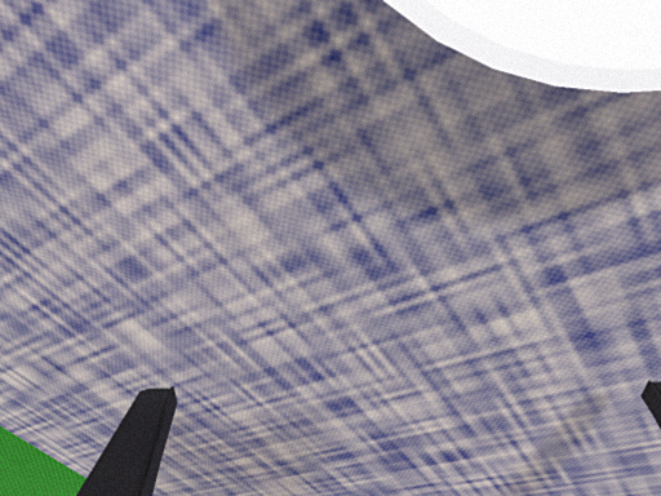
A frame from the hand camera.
Between pixel 331,357 and pixel 152,17, what's closest to the camera? Answer in a sentence.
Answer: Pixel 331,357 and pixel 152,17 differ in depth, and the closer of them is pixel 152,17.
Determine whether pixel 149,173 is positioned at a distance of less than 8 cm from the camera. Answer yes or no.
Answer: no
For this photo, is pixel 102,358 or pixel 477,185 closer to the camera? Answer in a sentence.
Answer: Comparing pixel 102,358 and pixel 477,185, the smaller distance from the camera belongs to pixel 477,185.
